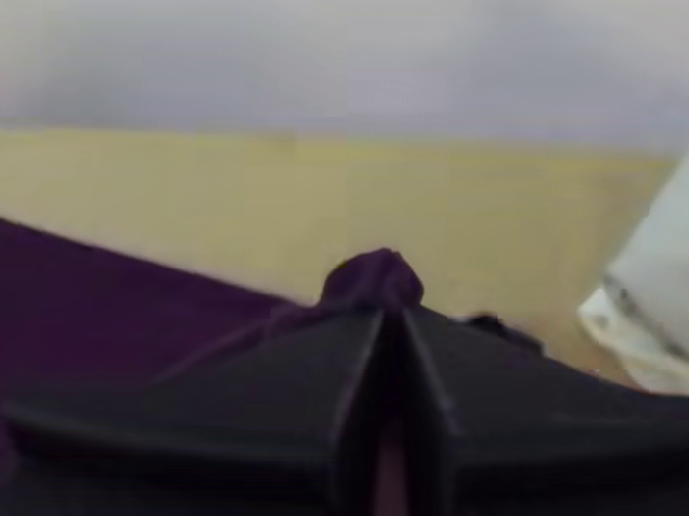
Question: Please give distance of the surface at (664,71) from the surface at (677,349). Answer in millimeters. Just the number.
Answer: 345

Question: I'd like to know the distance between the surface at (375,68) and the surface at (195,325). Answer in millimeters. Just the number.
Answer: 350

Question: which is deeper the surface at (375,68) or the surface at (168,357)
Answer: surface at (375,68)

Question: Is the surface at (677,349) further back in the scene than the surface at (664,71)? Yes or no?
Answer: no

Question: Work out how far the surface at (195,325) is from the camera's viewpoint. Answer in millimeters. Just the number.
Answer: 403

